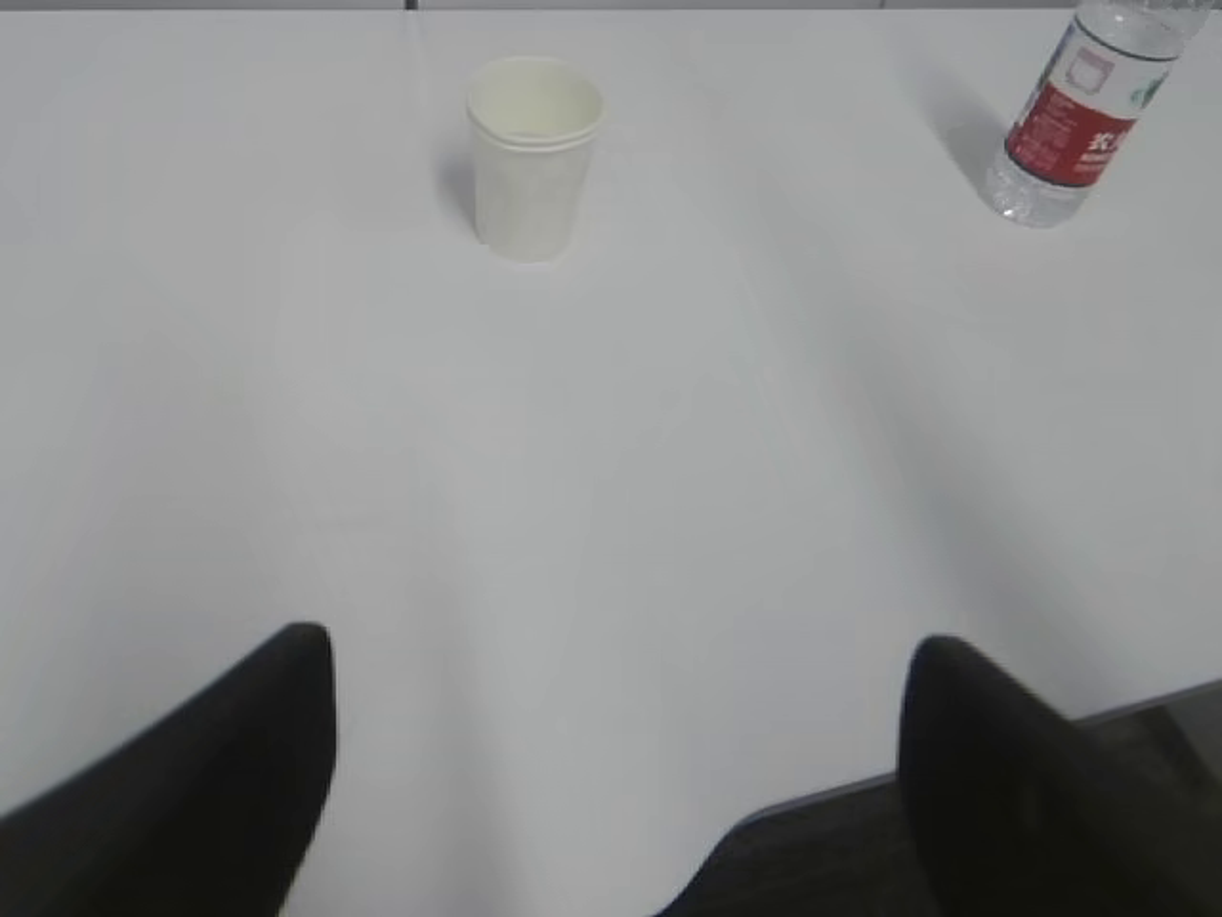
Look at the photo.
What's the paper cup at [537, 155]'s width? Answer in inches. 2.2 inches
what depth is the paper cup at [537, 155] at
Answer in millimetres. 438 millimetres
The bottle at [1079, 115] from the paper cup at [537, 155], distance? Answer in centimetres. 30.3 centimetres
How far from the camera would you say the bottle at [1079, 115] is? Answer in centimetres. 51.6 centimetres
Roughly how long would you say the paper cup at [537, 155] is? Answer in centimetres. 10.1 centimetres
